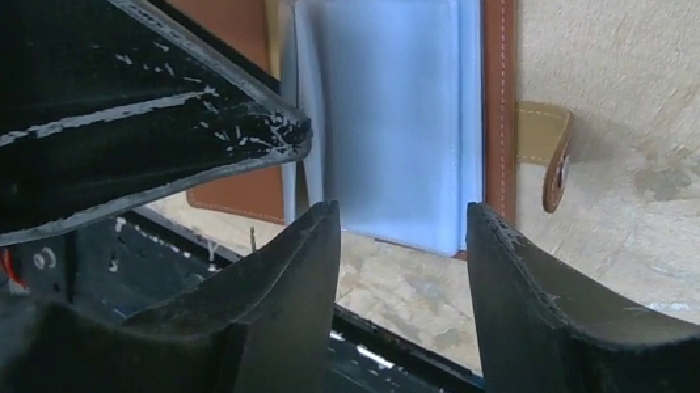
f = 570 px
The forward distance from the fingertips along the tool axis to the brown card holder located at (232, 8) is 11.7 centimetres.
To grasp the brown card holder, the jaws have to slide left.
